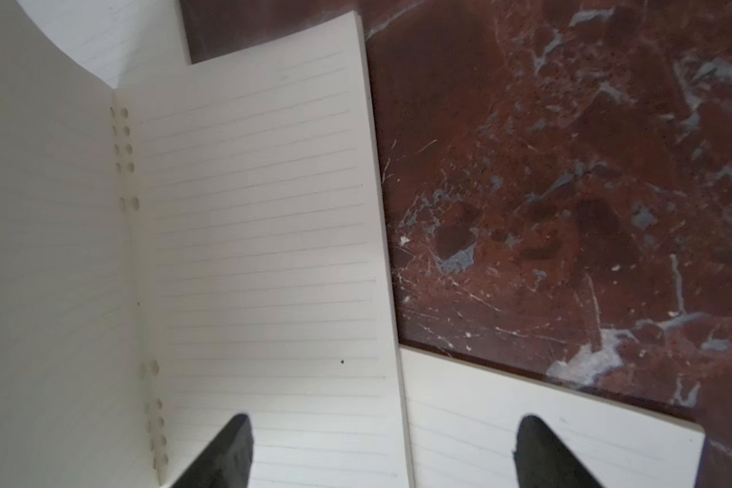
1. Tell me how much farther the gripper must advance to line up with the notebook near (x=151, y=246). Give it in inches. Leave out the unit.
5.0
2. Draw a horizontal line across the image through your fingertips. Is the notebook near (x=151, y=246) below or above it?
above
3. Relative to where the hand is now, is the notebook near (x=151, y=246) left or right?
left
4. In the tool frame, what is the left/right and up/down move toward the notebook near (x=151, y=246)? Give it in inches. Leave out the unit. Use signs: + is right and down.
(-5.3, 1.2)
